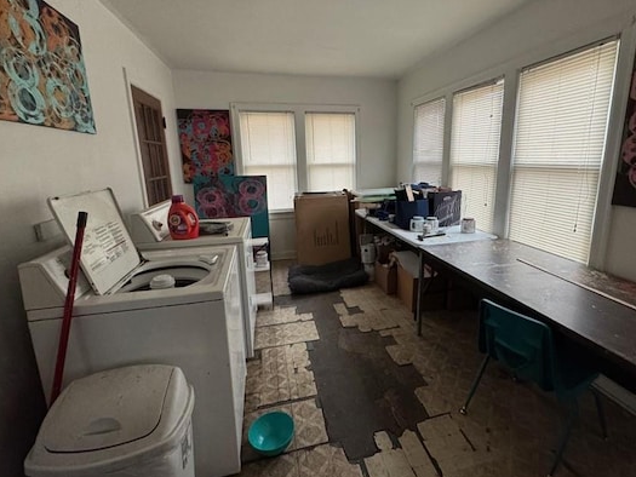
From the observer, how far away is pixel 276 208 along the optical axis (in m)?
4.47

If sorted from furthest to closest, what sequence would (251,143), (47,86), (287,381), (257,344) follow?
1. (251,143)
2. (257,344)
3. (287,381)
4. (47,86)

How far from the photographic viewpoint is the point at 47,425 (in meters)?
1.06

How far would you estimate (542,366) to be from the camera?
1284 mm

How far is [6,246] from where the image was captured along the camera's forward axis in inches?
53.8

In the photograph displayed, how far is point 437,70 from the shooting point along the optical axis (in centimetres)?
319

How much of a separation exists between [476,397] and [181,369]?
5.40 ft

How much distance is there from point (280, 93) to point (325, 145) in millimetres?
896

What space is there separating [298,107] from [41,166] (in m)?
3.09

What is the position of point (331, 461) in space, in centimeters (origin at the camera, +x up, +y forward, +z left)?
(-107, 155, -8)

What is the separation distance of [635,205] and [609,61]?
840 mm

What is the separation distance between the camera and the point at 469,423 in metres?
1.67

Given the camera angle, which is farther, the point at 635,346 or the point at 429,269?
the point at 429,269

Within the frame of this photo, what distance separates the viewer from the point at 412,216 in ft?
9.33

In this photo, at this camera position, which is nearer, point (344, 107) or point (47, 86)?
point (47, 86)

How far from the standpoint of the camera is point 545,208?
2094 millimetres

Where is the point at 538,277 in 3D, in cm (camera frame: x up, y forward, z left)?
(-22, 168, -128)

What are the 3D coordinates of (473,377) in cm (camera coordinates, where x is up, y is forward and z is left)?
(-91, 200, -103)

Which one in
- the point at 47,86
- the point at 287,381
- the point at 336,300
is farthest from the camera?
the point at 336,300

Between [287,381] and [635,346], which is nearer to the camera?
[635,346]

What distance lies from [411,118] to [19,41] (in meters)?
3.62

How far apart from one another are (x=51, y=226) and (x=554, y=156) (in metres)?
2.99

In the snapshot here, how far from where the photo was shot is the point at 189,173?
13.4 feet
